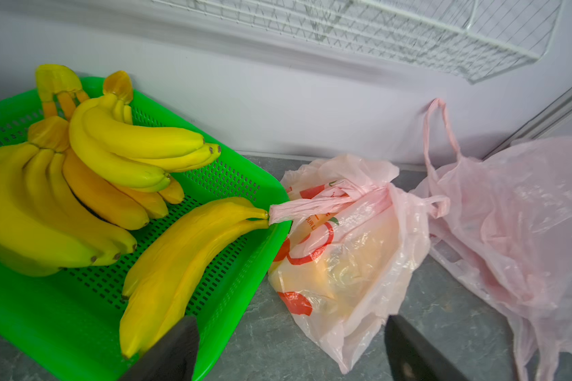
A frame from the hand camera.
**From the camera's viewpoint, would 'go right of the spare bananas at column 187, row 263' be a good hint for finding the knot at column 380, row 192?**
yes

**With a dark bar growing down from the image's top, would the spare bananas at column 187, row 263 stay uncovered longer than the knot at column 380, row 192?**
yes

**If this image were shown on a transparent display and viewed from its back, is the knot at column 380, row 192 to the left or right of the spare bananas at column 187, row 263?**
left

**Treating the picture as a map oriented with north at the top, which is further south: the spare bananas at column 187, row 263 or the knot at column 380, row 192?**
the spare bananas

